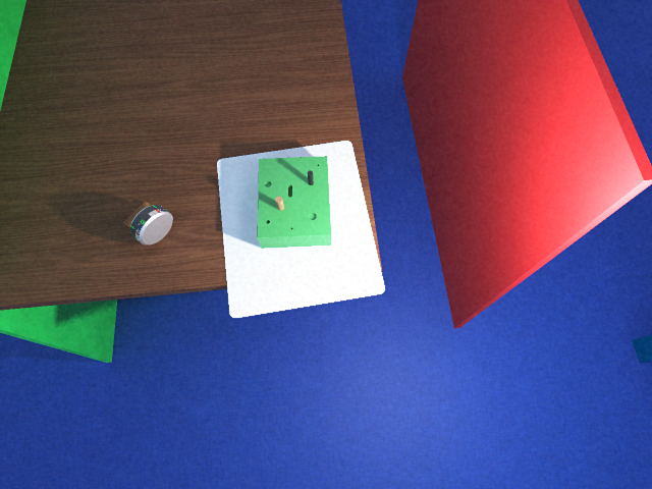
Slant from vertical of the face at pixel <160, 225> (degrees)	0
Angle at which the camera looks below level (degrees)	67
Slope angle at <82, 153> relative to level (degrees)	0
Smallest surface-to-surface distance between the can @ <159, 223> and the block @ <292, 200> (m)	0.185
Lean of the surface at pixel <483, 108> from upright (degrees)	0
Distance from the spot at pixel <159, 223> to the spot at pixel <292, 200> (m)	0.280
